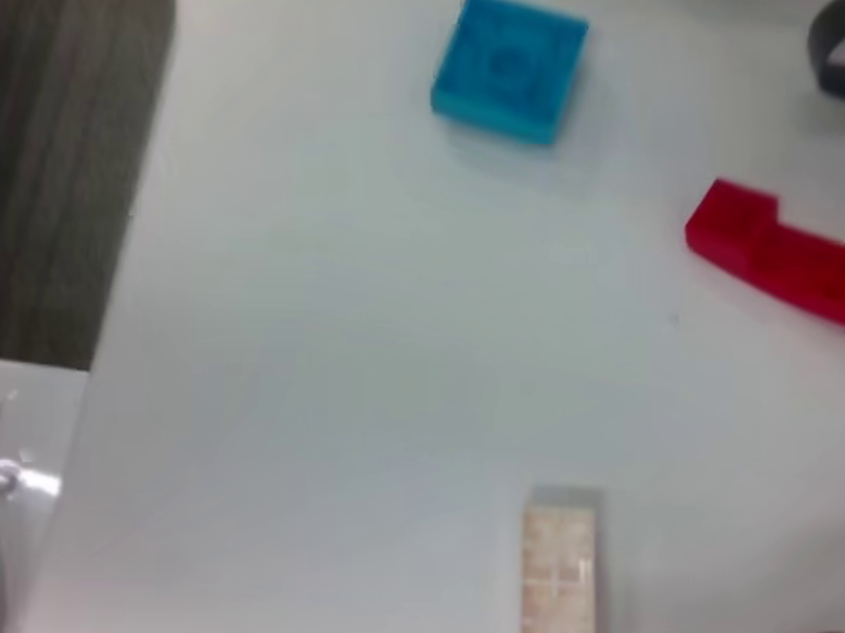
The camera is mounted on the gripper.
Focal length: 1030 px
[INFO] the blue block width estimate: 33 millimetres.
[INFO] the blue block distance from viewpoint: 267 millimetres.
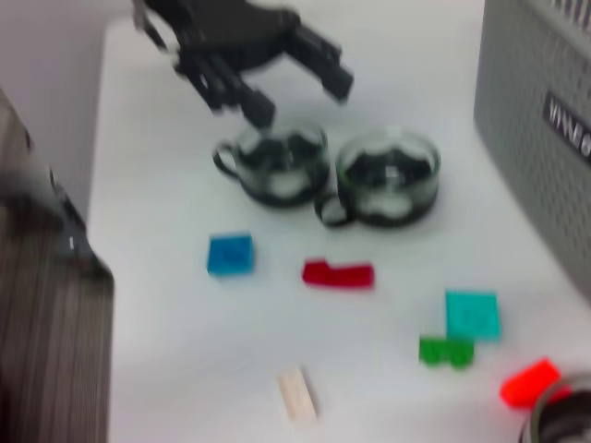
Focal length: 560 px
[INFO] the blue block located at (473, 311) distance from viewpoint: 367 millimetres.
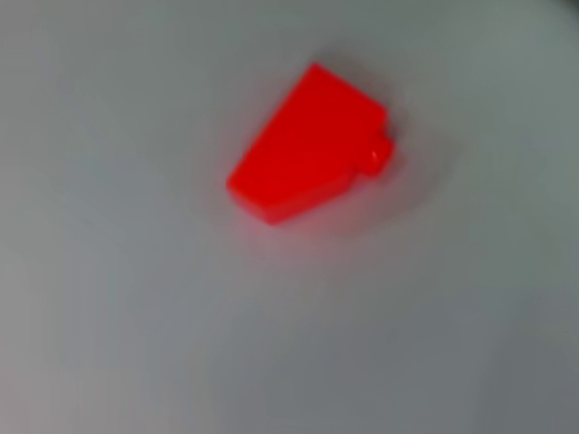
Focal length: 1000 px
[INFO] the red wedge block distance from viewpoint: 207 millimetres.
